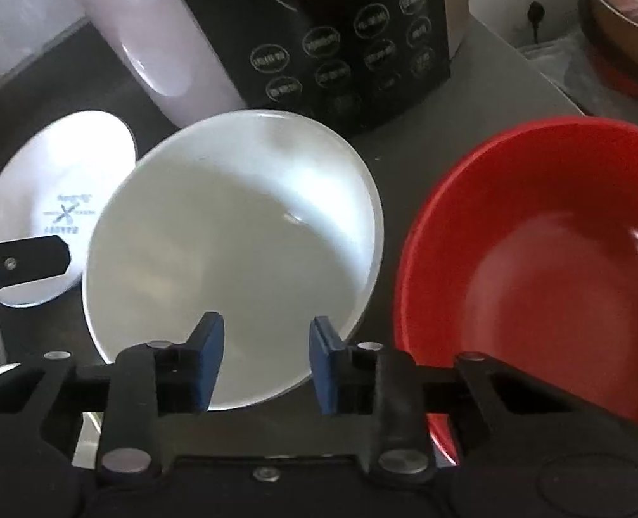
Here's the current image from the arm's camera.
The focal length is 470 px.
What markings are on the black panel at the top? It has rows of pale round outlines with small writing inside.
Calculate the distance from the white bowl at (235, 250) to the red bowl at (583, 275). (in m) 0.197
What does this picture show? A black gripper is held over a dark grey surface with a white bowl, a red bowl and a white round item with printing on it.
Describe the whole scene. A robot gripper's two dark jaws reach in from the bottom of the view towards a white bowl on a dark grey surface. A shiny red bowl sits to the right, and a white round item with blue-grey printing is on the left. Behind them are a smooth pale pinkish object and a black panel with rows of round markings.
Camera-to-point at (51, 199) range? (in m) 0.357
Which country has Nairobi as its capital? Kenya
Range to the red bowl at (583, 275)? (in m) 0.214
